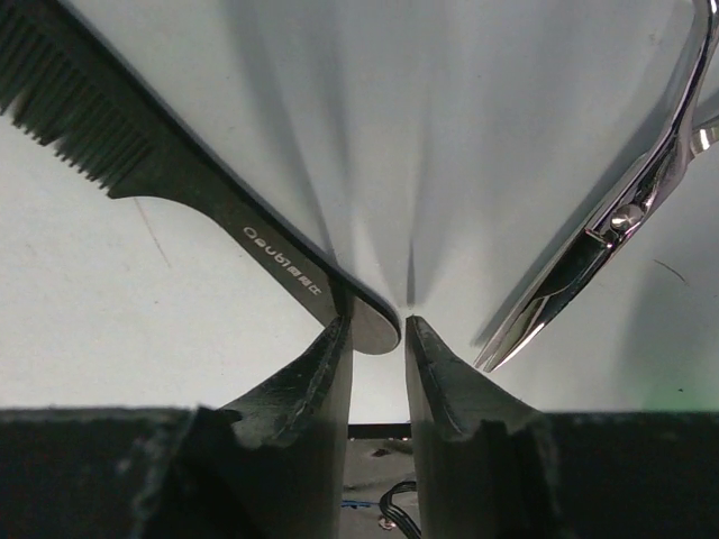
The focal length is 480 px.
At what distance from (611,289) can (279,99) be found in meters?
0.11

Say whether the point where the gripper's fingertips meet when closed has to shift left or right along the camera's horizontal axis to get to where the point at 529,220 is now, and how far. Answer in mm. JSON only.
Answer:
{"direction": "right", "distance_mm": 39}

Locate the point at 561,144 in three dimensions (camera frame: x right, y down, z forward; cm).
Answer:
(4.8, -2.9, 11.1)

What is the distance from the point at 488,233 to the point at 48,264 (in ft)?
0.45

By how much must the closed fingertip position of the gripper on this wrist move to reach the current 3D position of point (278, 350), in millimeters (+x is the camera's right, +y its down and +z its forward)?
(-35, 11, 25)

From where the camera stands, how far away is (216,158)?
0.407 ft

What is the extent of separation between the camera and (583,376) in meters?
0.17

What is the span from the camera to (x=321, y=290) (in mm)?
149

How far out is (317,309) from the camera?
15.5 centimetres

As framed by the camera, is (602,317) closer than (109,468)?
No

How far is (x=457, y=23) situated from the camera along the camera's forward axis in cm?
9.7

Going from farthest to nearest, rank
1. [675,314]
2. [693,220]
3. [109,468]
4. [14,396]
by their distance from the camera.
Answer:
[14,396] > [675,314] > [693,220] > [109,468]

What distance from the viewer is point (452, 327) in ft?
0.52

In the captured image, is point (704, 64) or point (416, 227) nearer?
point (704, 64)

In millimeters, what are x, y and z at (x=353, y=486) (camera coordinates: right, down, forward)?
(-3, 108, 238)

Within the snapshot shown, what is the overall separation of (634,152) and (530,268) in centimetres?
4.2

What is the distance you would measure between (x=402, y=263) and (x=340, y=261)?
0.060 feet

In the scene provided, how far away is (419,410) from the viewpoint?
4.20 inches

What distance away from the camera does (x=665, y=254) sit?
0.13 meters

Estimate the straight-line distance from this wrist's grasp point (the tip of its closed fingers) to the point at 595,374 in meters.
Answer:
0.08

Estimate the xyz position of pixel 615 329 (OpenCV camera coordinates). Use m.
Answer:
(0.082, 0.019, 0.151)

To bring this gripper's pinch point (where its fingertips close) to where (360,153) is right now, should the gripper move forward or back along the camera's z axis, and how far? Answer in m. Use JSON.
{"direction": "back", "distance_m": 0.031}

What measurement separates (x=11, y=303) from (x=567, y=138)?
0.603 feet

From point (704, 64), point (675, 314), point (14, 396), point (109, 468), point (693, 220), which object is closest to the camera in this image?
point (109, 468)

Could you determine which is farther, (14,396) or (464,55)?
(14,396)

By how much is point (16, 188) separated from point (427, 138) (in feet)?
0.37

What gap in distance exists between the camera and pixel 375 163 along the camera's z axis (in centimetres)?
12.0
